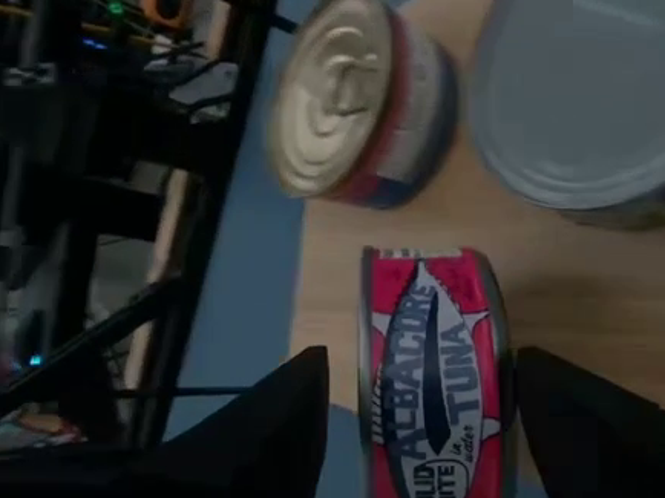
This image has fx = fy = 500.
(1) Which way should the green label at column 648, row 104 slide to reach the nearer side edge of the photo, left or right?
Solution: Right
(2) If you push the green label at column 648, row 104 sideways from its left side, as seen from the camera, does it move toward the gripper or away from the gripper?
Solution: Away from the gripper
